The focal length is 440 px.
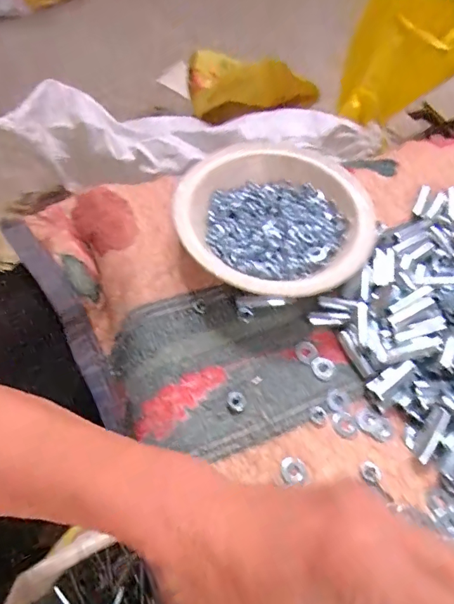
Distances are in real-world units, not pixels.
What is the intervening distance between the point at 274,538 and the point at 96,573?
1.030 feet

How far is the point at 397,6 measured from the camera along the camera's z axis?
844mm

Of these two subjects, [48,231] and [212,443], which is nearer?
[212,443]

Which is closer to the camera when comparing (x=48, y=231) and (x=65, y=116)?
(x=48, y=231)

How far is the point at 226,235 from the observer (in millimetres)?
386

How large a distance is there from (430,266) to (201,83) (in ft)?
2.600

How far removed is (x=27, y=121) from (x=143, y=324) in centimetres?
60.5

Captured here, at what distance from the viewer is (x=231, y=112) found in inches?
40.81

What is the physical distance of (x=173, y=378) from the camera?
34.2cm

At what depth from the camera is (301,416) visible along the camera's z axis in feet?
1.117

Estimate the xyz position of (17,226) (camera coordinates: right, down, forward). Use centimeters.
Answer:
(-18.4, -6.6, 38.7)

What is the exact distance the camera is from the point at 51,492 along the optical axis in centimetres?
21.6

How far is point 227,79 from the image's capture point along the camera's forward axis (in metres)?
0.994

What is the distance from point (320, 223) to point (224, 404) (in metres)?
0.184

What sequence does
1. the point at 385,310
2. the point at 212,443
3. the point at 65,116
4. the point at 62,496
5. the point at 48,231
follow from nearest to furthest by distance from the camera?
the point at 62,496 < the point at 212,443 < the point at 385,310 < the point at 48,231 < the point at 65,116

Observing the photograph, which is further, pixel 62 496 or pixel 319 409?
pixel 319 409

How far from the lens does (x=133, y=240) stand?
39.9 centimetres

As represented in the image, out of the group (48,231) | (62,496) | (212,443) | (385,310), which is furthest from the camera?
(48,231)

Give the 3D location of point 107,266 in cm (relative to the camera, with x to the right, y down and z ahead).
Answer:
(-10.7, -3.2, 39.4)

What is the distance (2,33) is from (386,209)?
1.274m

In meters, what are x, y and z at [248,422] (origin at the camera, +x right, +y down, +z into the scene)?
(0.017, 0.091, 0.334)

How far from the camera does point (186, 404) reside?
335 mm

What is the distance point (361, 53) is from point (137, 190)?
2.435 feet
